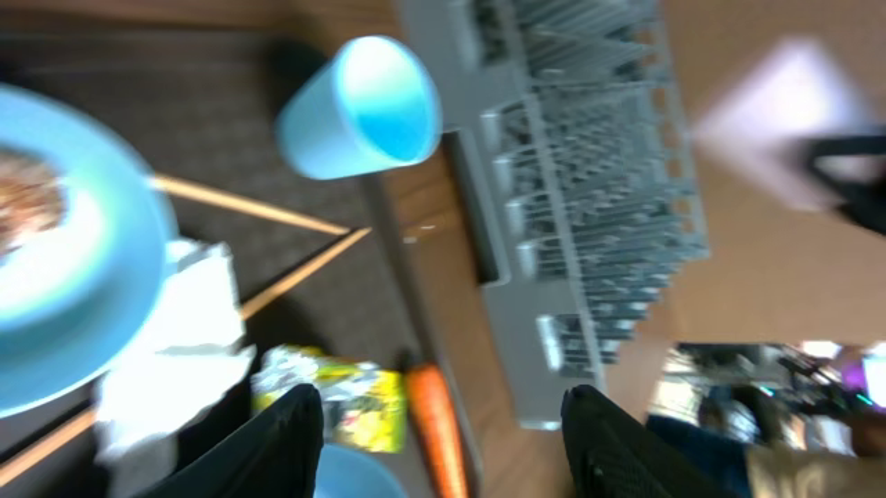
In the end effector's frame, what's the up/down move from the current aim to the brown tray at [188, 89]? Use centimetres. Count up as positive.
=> 4.2
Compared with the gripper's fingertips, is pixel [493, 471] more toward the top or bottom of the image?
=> bottom
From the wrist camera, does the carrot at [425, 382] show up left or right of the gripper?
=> left
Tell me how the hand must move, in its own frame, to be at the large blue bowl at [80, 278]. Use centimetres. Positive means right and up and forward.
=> -17.0, -3.1, 10.9
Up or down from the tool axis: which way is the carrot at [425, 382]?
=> down
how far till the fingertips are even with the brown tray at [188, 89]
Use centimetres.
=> 20.5
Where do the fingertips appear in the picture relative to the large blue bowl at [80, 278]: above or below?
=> below
